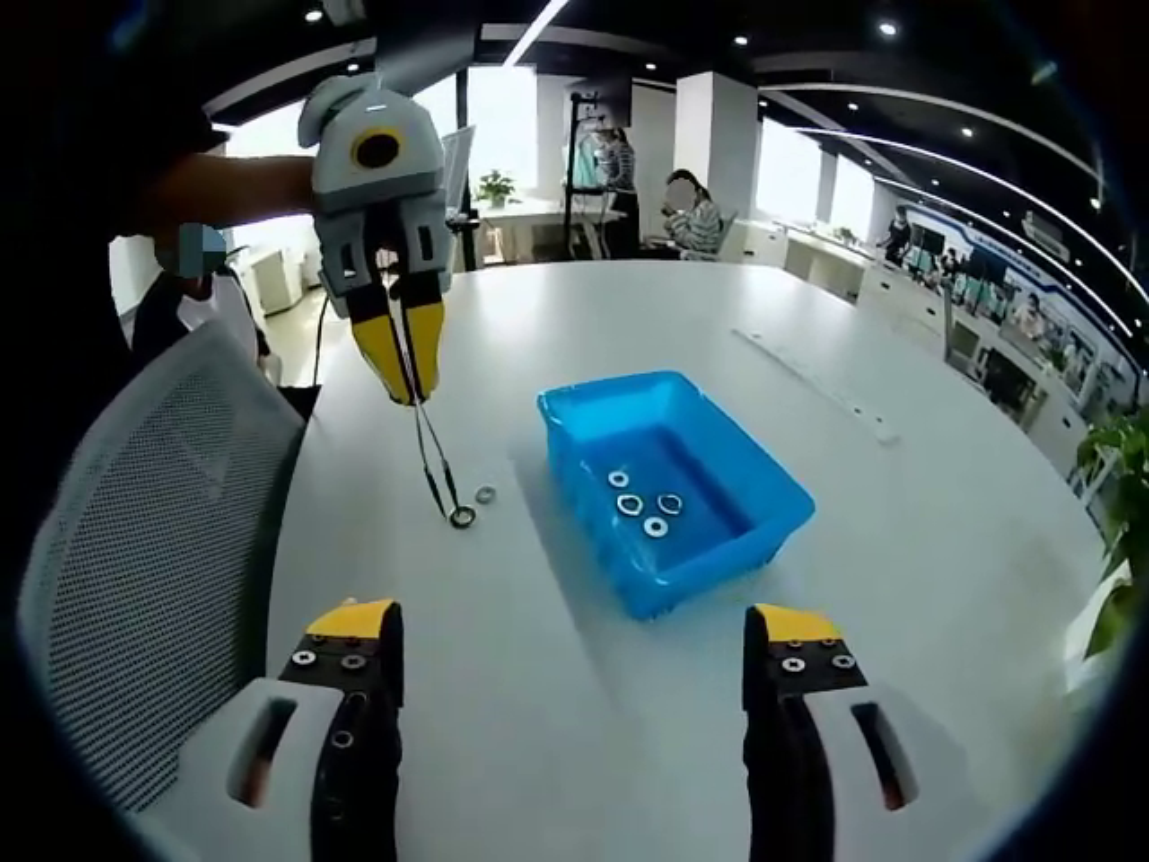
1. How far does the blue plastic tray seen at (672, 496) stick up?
It stands 5.3 cm high.
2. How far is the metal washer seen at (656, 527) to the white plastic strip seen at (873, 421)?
I get 33.4 cm.
